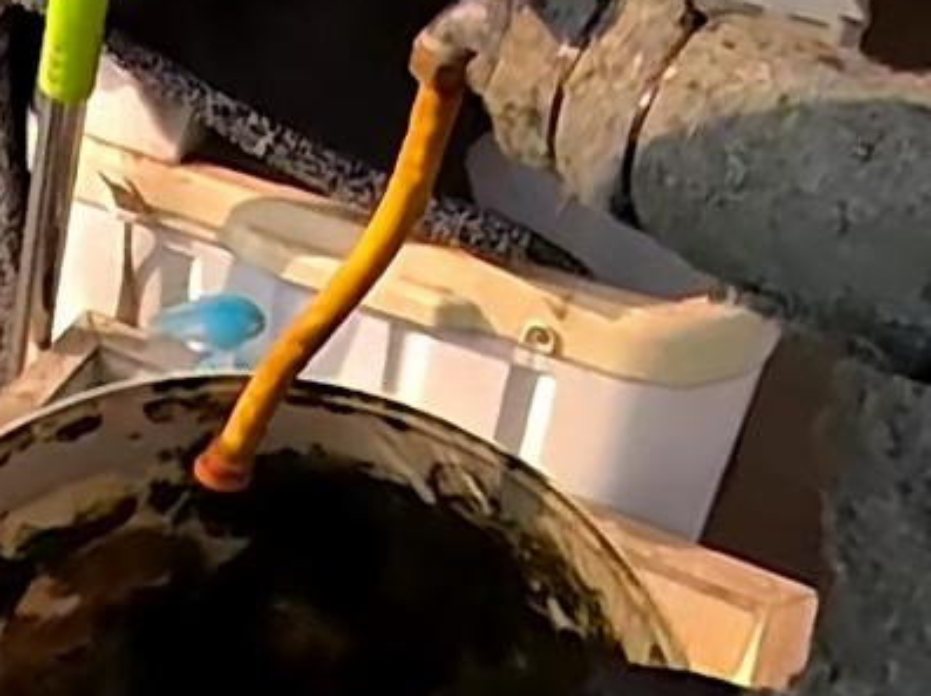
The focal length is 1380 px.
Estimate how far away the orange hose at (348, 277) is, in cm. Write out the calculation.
Endpoints: (462, 72), (213, 491)
Physical size ≈ 17.6 cm
Size in the image = √((462 − 213)² + (491 − 72)²) = 487 px
Distance = focal length × physical size ÷ size in the image = 1380 × 17.6 ÷ 487 = 49.9 cm
